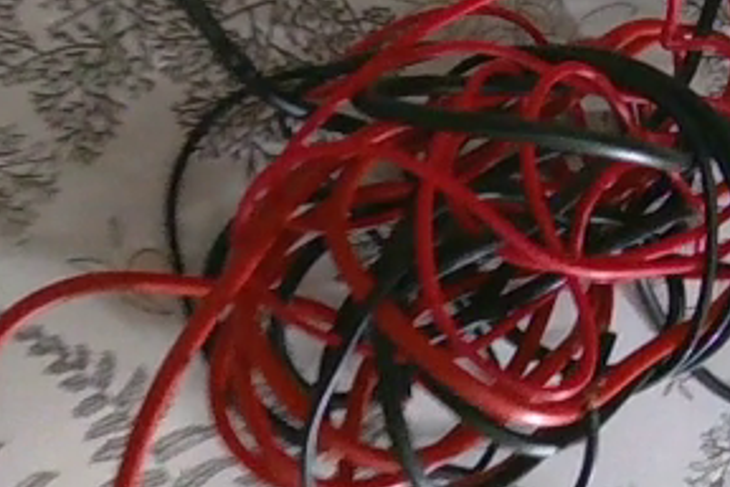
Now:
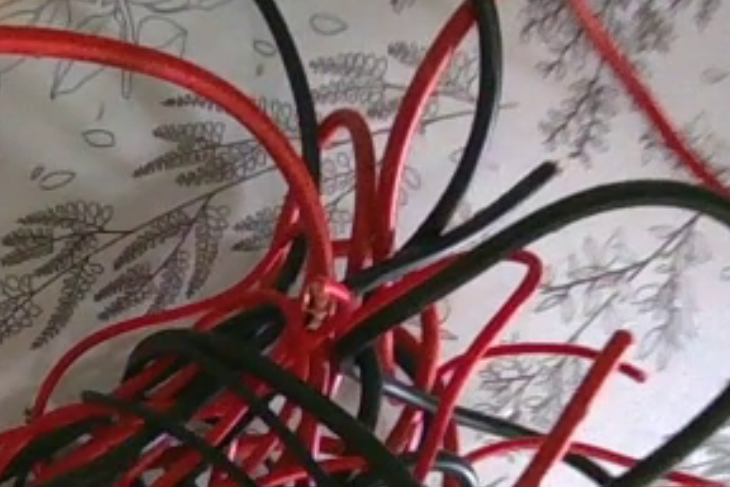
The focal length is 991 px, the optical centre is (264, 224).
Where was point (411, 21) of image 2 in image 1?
hidden
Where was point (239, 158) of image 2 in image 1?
hidden
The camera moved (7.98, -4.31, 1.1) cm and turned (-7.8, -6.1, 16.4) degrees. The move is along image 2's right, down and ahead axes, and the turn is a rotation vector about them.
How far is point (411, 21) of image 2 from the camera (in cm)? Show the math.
Match in image 1: hidden, so can't triangulate
Depth by eye ≈ 18.9 cm
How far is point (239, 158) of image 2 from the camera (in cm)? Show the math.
Match in image 1: hidden, so can't triangulate
Depth by eye ≈ 17.9 cm
